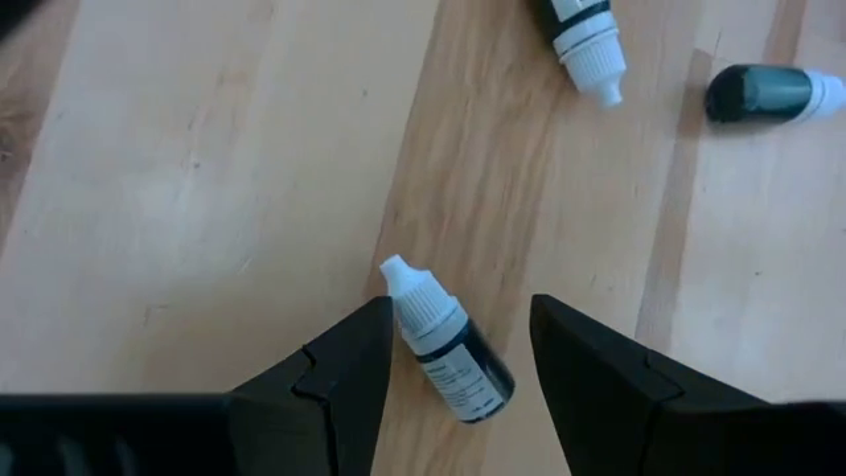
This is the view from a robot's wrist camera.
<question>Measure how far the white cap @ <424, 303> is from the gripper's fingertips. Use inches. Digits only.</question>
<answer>0.4</answer>
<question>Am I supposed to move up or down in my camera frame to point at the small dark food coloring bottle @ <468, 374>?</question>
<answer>down</answer>
